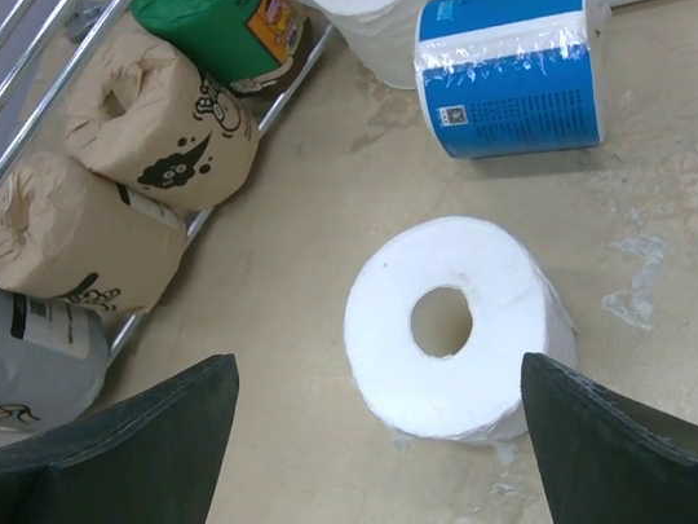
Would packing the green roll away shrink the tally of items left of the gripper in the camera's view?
Yes.
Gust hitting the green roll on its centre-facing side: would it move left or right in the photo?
Left.
